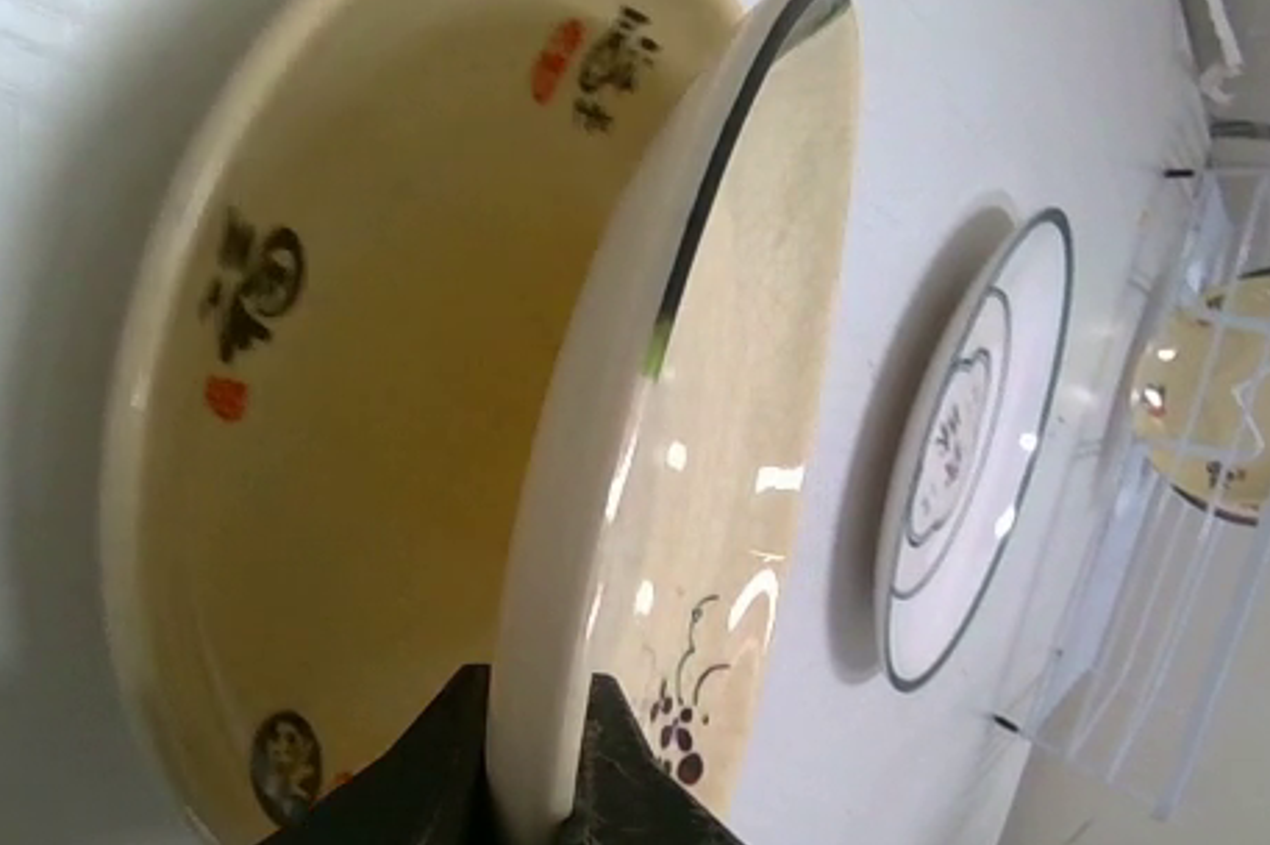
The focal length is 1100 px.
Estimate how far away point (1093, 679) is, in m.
1.010
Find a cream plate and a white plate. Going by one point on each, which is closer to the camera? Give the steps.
Cream plate: pixel (390, 201), depth ≈ 14.3 cm
White plate: pixel (965, 462), depth ≈ 43.0 cm
Comparison: 14.3 < 43.0
Closer to the camera: cream plate
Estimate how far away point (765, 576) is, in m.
0.223
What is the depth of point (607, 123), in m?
0.173
